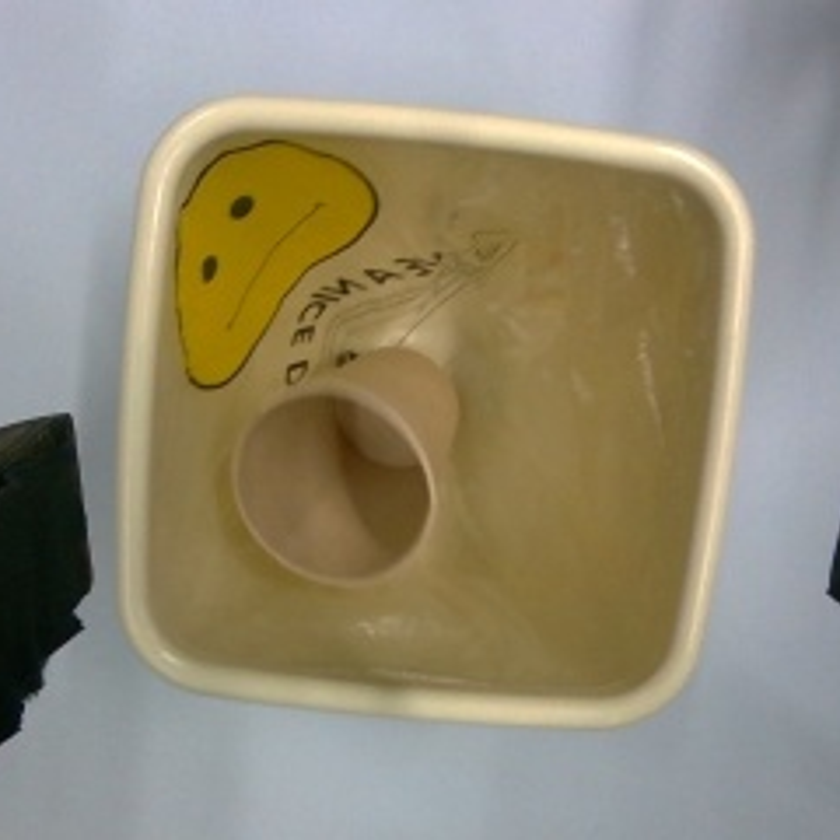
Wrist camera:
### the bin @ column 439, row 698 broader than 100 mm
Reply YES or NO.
YES

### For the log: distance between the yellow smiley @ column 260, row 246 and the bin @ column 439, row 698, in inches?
5.7 in

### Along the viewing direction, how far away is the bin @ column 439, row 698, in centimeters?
20.0 cm

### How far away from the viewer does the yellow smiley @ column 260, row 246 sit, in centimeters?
23.8 cm

